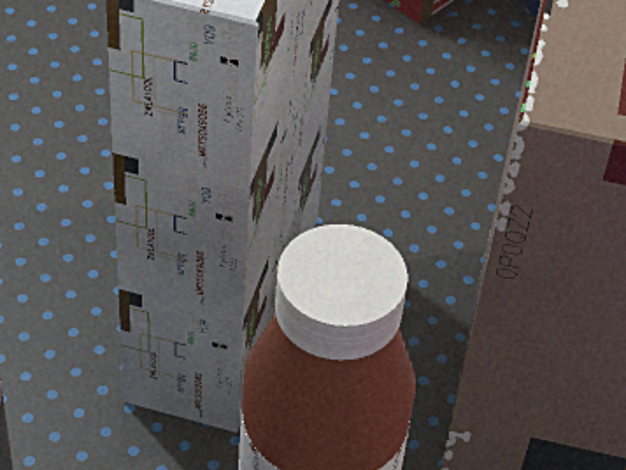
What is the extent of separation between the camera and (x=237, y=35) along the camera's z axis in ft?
1.240

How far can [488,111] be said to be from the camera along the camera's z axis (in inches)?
23.76

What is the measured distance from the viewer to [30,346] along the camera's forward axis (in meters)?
0.521

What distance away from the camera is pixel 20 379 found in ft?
1.681

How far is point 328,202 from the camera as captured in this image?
1.866 ft

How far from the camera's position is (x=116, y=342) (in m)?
0.524

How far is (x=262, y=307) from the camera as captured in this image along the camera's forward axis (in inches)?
19.25

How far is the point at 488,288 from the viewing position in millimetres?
418

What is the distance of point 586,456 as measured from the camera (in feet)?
1.519
